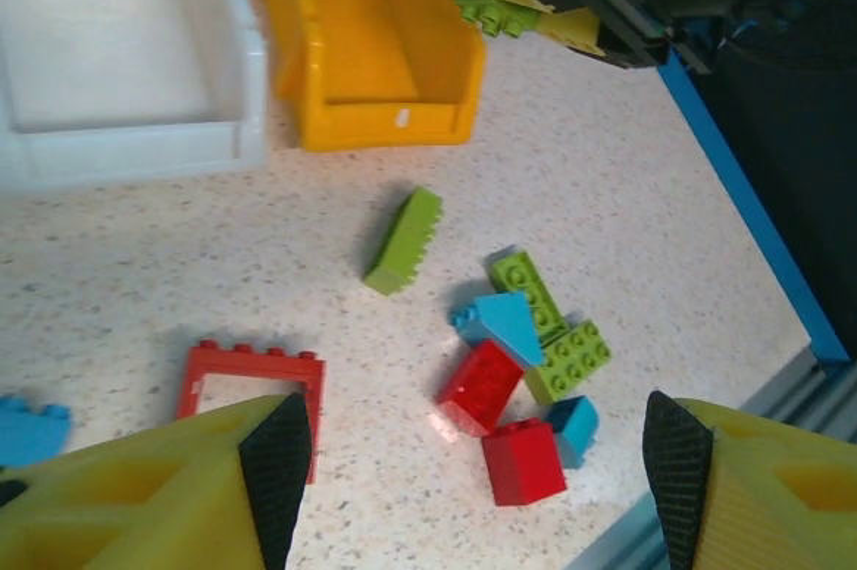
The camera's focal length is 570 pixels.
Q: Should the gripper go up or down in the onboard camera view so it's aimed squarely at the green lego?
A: The gripper should go up.
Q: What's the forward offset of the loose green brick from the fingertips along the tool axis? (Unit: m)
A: The loose green brick is 0.230 m ahead.
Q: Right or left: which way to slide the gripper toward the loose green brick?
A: Left, I think.
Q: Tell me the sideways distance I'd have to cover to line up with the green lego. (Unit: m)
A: Maybe 0.006 m to the right.
